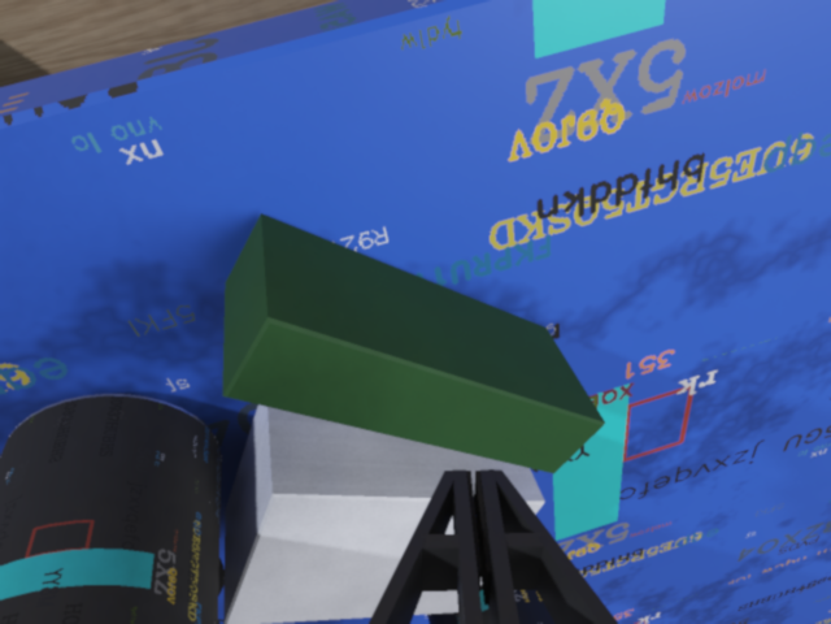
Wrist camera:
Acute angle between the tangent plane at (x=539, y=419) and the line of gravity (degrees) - 90 deg
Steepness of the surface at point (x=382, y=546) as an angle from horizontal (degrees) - 0 deg
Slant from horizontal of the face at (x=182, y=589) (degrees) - 90 deg
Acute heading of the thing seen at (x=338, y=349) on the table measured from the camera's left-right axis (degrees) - 33 deg
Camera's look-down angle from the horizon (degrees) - 49 deg
